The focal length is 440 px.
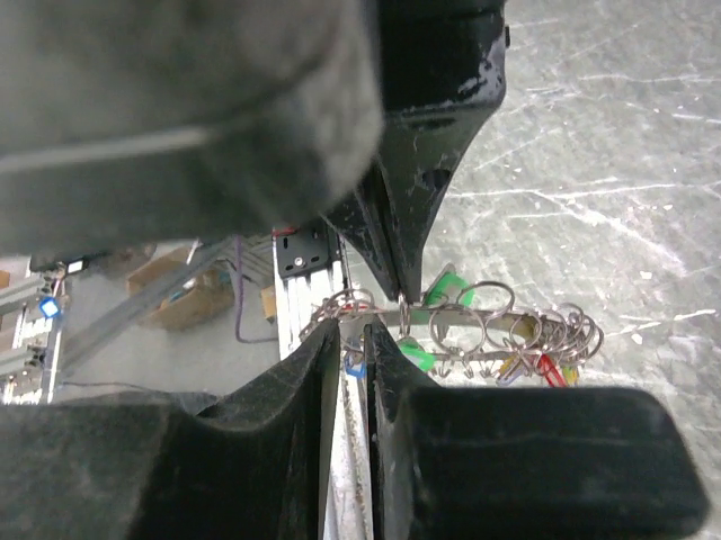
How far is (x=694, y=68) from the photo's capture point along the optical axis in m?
0.443

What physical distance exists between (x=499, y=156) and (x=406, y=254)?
0.398 meters

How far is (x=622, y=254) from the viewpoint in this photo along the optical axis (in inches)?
16.12

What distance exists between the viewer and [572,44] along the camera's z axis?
50.4 centimetres

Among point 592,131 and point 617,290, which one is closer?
point 617,290

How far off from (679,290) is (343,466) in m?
0.351

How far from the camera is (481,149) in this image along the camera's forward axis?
1.651 feet

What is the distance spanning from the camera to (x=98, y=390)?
0.621m

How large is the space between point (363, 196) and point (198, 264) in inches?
22.54

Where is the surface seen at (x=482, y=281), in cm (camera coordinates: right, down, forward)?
(11.5, 1.5, 44.9)

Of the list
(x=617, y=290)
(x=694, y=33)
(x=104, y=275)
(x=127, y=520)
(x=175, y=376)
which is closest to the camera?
(x=127, y=520)

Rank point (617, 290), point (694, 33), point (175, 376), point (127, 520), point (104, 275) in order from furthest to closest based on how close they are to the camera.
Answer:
point (104, 275)
point (175, 376)
point (694, 33)
point (617, 290)
point (127, 520)

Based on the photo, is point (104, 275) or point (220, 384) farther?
point (104, 275)

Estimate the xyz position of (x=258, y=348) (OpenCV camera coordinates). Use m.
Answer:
(-0.133, 0.098, 0.535)

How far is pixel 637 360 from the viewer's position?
0.376m

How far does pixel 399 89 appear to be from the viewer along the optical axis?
0.061 metres

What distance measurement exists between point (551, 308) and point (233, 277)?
396 millimetres

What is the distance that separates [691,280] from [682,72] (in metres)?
0.223

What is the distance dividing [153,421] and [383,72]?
0.050m

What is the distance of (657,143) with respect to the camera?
43.1cm

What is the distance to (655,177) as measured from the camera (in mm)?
421

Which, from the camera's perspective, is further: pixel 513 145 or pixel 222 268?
pixel 222 268

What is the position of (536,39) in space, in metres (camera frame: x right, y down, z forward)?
(0.201, -0.272, 0.525)
